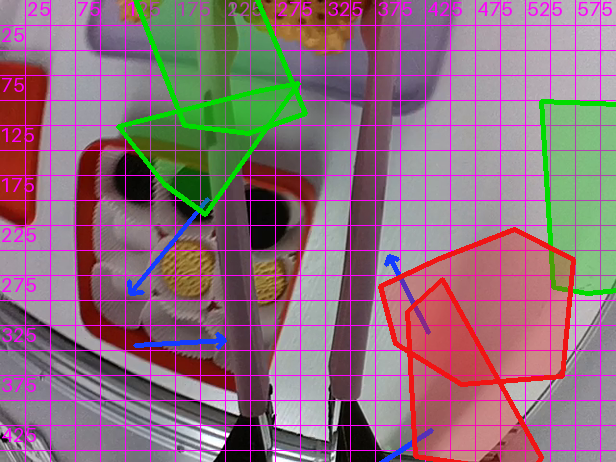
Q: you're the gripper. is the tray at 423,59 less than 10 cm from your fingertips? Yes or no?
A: No
